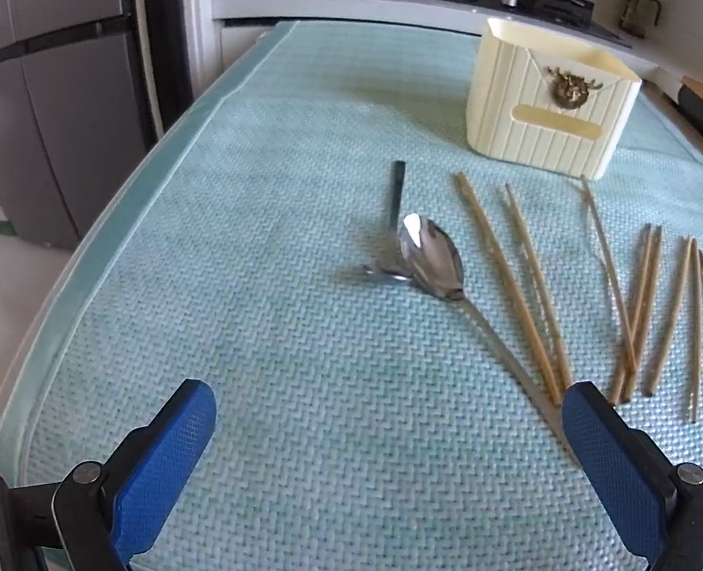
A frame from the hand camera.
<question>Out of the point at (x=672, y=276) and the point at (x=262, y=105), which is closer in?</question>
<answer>When the point at (x=672, y=276) and the point at (x=262, y=105) are compared by distance to the camera, the closer is the point at (x=672, y=276).</answer>
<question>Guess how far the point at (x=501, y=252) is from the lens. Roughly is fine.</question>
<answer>The picture puts the point at (x=501, y=252) at a depth of 296 millimeters.</answer>
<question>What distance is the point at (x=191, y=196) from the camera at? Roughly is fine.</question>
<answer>The camera's distance to the point at (x=191, y=196) comes out to 338 millimeters.</answer>
